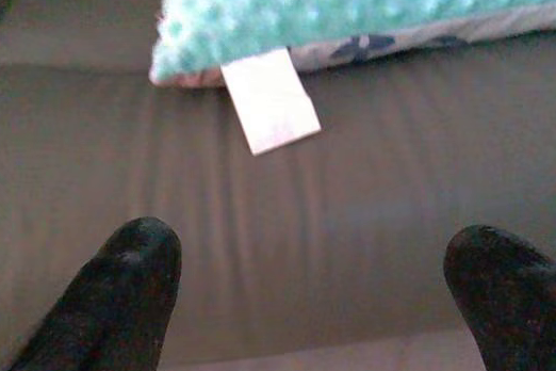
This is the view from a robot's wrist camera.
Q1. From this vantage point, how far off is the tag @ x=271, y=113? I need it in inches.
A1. Maybe 11.0 in.

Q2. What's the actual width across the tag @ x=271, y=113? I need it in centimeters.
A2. Around 4.6 cm, I'd say.

